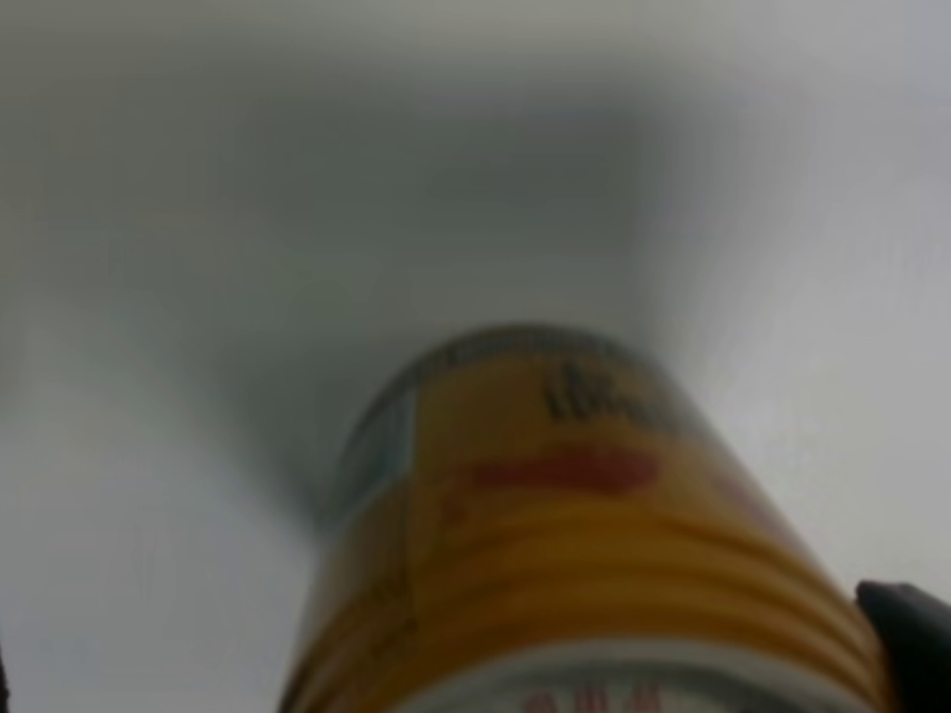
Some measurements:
Input: In this picture, how far from the camera is the can near (549, 668)? Tell me briefly.
Output: 8.2 centimetres or so.
Input: L/R offset to the can near (549, 668) from the tips? Answer in a sentence.
Output: It comes to 0.7 centimetres right.
